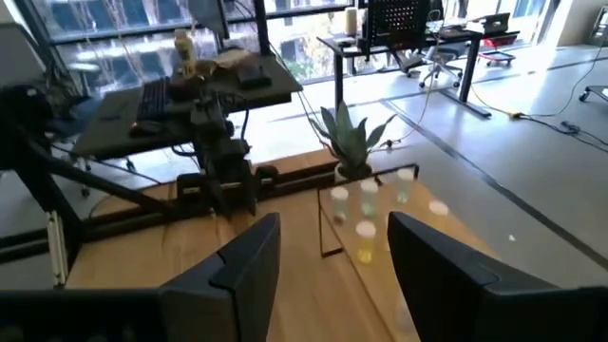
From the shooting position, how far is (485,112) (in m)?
2.96

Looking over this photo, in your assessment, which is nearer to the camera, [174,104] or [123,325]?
[123,325]

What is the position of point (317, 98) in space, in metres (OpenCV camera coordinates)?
(0.087, -0.812, 3.440)

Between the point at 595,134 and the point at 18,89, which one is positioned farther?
the point at 595,134

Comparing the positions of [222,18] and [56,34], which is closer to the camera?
[222,18]

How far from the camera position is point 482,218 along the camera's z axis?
1845mm

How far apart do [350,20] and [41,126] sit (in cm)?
250.0

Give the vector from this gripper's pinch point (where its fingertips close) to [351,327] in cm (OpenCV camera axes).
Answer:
(5.8, 24.4, 40.7)

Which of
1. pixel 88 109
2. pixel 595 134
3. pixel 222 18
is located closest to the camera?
pixel 222 18

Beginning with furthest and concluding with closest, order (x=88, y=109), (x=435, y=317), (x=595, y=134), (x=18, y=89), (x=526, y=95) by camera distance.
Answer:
(x=526, y=95)
(x=595, y=134)
(x=88, y=109)
(x=18, y=89)
(x=435, y=317)

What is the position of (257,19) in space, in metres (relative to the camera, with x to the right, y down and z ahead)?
(-0.235, -0.683, 1.381)

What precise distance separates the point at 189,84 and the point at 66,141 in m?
1.54

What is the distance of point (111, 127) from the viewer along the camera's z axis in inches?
42.34

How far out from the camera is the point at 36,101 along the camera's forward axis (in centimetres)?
190.9

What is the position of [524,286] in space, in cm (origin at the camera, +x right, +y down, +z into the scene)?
(4.1, 2.2, 5.8)

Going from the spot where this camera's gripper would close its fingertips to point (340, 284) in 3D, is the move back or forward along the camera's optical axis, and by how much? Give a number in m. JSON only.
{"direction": "forward", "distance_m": 0.477}

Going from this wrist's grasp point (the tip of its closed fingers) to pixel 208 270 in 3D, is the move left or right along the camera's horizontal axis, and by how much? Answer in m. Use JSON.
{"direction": "left", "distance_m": 0.032}

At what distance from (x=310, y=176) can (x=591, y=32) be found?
5.54 metres

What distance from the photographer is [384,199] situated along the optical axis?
21.86 inches

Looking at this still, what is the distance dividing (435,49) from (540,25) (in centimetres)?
203.3

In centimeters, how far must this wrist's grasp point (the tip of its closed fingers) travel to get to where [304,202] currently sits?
68.5

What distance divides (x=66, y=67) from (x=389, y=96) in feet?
9.79

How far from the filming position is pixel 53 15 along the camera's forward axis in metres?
2.86

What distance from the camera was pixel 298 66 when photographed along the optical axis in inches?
146.87

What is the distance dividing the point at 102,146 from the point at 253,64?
0.63 meters

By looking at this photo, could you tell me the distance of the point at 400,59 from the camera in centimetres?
400.7

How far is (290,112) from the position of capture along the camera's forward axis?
3.27m
